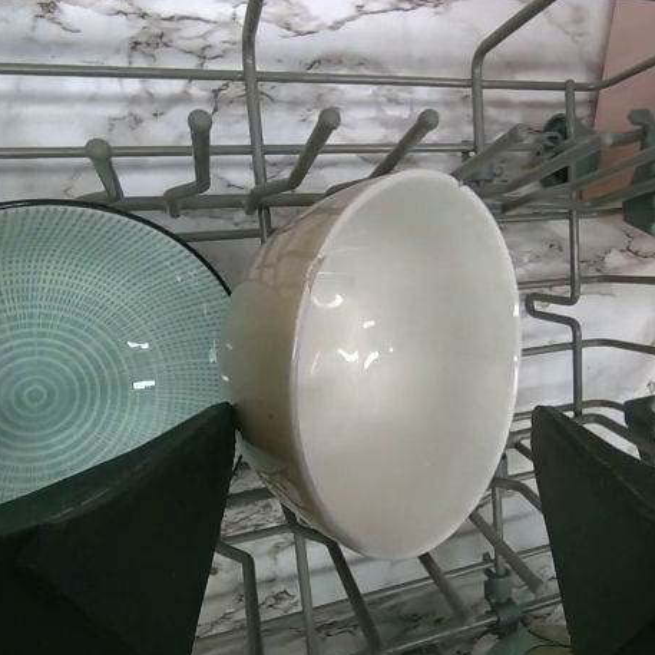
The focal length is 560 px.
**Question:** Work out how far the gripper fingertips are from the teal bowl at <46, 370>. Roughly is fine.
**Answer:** ~0.12 metres

